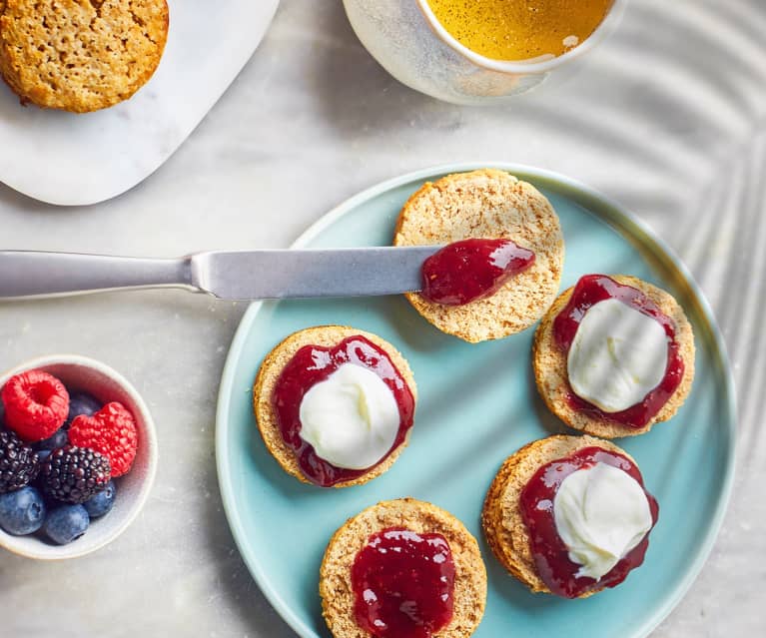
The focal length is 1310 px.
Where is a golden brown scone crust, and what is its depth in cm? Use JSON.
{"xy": [487, 221], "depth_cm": 49.8}
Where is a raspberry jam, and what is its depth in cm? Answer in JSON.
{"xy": [547, 525], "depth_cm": 48.0}
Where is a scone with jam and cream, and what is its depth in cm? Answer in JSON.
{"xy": [569, 514], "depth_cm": 47.9}
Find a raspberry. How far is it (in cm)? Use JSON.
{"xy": [108, 435], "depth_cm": 46.4}
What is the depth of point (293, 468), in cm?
48.3
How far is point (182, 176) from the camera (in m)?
0.50
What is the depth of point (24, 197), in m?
0.49
